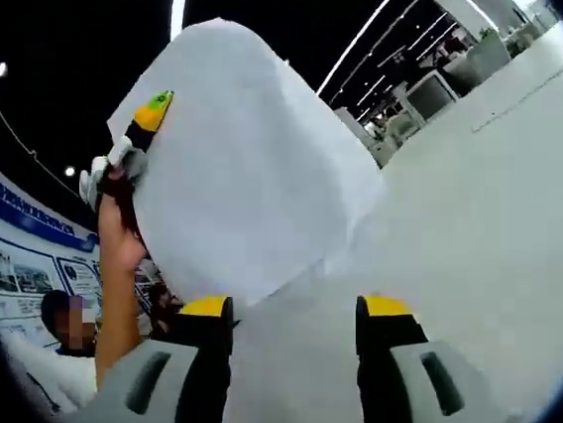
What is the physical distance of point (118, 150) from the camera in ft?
0.533

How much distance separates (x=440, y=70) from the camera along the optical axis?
1.034 metres

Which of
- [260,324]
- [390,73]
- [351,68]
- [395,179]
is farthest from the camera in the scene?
[351,68]

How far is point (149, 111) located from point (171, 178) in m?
0.079

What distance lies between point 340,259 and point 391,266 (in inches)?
5.21

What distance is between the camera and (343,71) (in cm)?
433.1

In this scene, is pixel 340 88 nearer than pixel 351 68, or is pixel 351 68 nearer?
pixel 351 68

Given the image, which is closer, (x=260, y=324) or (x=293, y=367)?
(x=293, y=367)

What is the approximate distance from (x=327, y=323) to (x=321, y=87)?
4906 millimetres

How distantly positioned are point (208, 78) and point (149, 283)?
14.041 ft

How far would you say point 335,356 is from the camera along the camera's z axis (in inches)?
5.05

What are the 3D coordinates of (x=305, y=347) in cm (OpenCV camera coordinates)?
(2.1, 13.0, 16.9)

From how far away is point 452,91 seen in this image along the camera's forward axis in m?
1.021

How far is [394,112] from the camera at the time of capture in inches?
121.35

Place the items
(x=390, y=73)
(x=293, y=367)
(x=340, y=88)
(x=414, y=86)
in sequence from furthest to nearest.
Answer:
(x=340, y=88) → (x=390, y=73) → (x=414, y=86) → (x=293, y=367)

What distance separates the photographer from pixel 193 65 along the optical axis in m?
0.178

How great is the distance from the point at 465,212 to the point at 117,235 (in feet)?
1.186

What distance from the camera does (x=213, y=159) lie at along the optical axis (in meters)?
0.211

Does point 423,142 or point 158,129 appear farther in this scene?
point 423,142

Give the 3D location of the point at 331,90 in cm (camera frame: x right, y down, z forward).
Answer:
(137.0, -338.7, 505.1)

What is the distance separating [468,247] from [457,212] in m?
0.061

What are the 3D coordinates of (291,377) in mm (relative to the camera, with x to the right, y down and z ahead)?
(6, 141, 136)

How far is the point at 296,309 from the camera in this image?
0.268 meters
